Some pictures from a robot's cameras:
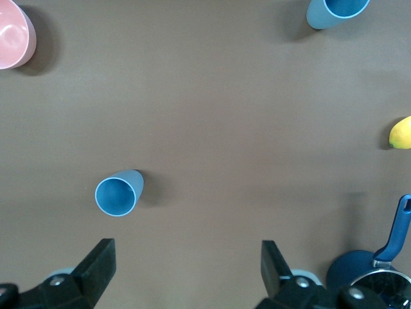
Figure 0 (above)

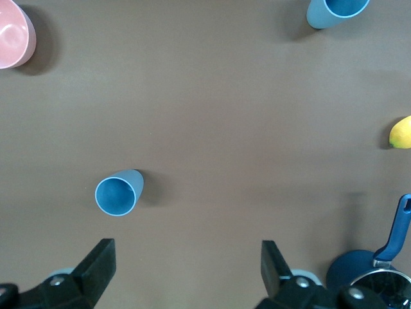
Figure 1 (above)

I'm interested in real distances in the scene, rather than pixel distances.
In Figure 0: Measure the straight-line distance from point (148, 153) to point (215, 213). 8.2 in
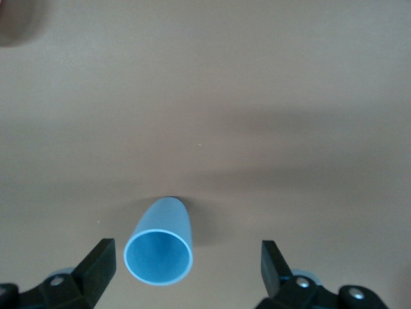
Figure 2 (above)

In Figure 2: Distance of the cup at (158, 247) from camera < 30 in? yes
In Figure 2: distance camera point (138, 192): 14.7 in
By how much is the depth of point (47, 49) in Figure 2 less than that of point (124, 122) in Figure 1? 9.1 in
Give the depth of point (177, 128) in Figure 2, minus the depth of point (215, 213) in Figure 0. -9.2 in
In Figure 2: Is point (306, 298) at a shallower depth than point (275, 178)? yes
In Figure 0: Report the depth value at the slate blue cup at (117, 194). 20.8 in
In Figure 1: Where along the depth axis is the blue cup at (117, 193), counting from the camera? 20.9 in
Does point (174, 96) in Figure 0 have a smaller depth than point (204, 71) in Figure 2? no
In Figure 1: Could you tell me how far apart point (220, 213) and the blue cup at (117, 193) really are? 9.2 in
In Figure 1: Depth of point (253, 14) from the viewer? 19.4 in
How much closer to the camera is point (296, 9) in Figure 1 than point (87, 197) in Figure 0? 3.5 in
